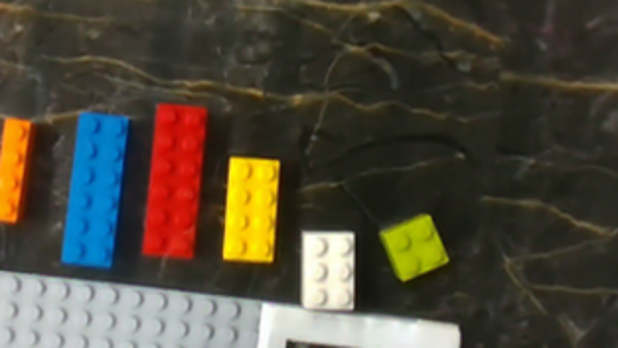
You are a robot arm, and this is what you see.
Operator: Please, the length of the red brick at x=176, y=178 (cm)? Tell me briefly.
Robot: My estimate is 5 cm.
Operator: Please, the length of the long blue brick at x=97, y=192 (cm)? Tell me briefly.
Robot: My estimate is 5 cm.
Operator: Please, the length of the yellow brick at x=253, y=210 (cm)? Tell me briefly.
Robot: My estimate is 3 cm.
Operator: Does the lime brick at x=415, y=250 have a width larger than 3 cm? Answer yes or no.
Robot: no
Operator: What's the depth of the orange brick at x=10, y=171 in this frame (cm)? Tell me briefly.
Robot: It's 28 cm away.
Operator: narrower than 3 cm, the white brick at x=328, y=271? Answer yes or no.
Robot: yes
